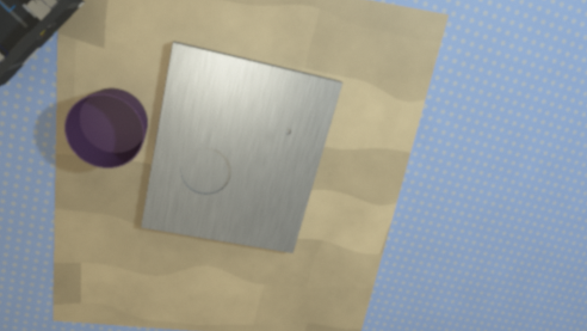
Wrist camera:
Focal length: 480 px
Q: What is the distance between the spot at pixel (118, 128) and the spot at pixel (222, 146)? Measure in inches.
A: 4in.
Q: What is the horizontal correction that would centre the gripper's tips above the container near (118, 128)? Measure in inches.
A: 5in.
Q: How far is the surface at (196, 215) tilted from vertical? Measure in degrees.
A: 90°.
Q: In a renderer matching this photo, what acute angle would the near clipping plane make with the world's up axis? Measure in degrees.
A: 69°.
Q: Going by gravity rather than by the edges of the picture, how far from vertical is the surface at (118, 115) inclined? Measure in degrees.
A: 90°.
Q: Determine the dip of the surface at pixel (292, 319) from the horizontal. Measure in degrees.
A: 0°.
